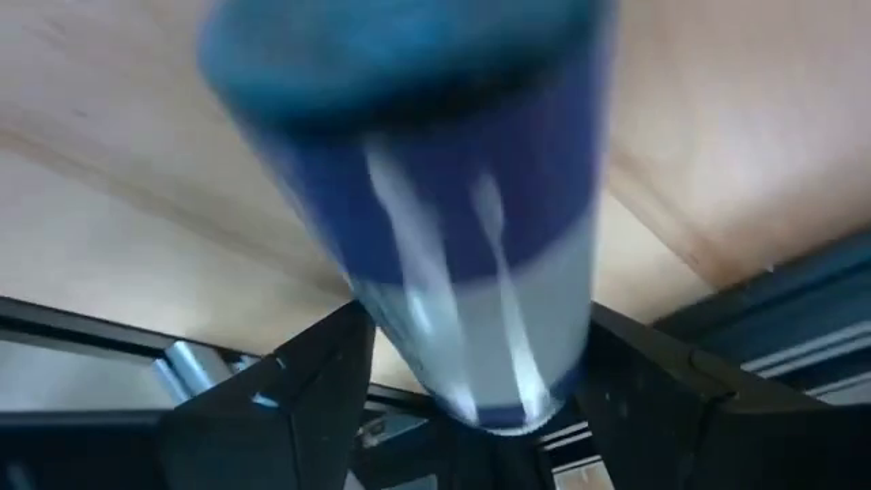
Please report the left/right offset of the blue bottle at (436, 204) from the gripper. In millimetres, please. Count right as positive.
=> -10
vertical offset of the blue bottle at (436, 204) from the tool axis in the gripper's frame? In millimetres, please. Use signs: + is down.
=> -39
